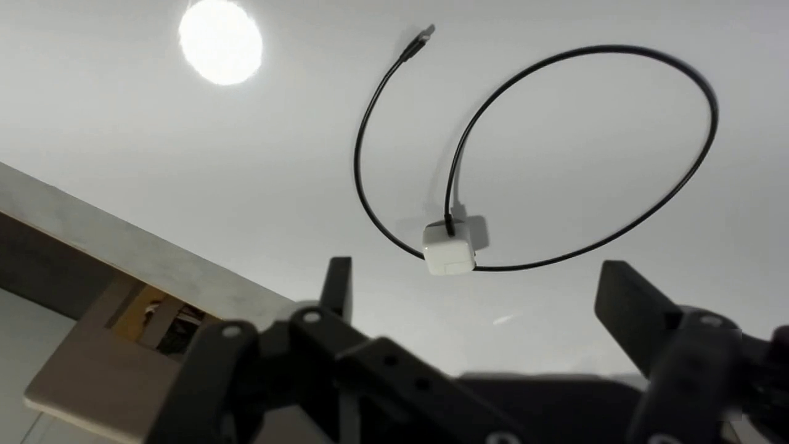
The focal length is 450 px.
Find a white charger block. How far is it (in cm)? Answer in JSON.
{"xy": [450, 253], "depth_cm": 42.7}
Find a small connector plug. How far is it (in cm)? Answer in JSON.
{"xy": [421, 41], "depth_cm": 32.1}
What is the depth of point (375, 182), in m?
0.411
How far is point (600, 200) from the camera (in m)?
0.405
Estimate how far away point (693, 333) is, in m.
0.109
